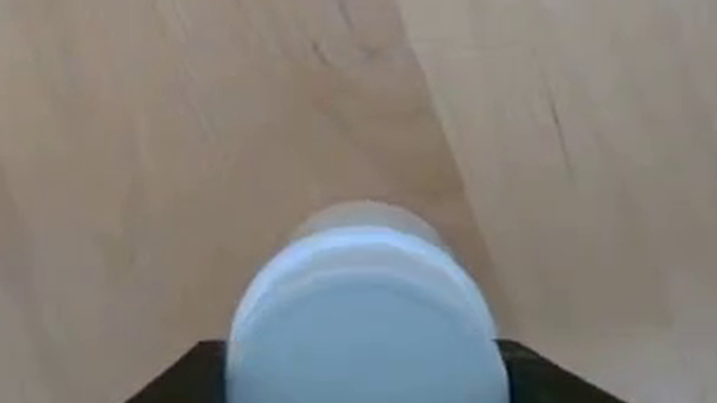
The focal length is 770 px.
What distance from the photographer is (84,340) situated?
17.2 cm

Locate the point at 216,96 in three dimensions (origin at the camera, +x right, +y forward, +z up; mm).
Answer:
(-31, 165, 23)

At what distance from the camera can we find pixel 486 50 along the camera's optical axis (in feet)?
0.527

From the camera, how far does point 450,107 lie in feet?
0.532

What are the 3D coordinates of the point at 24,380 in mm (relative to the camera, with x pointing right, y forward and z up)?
(-80, 175, -43)

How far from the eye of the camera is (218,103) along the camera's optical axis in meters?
0.165

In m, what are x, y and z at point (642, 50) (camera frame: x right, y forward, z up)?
(0.055, 0.159, 0.029)

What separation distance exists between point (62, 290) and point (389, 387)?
4.30 inches

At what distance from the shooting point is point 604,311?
0.164 m

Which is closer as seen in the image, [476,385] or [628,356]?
[476,385]

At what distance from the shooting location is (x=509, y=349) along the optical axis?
0.100 meters

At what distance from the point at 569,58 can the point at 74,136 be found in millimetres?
107

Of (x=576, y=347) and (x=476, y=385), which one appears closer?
(x=476, y=385)

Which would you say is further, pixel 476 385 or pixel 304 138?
pixel 304 138

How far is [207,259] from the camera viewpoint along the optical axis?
0.169m

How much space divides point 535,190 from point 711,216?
0.113 feet

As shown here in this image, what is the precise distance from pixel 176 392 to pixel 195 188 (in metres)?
0.089

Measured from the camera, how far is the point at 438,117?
0.533 ft

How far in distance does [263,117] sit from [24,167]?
57mm

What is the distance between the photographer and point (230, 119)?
0.165 meters

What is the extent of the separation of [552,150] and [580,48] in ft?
0.068
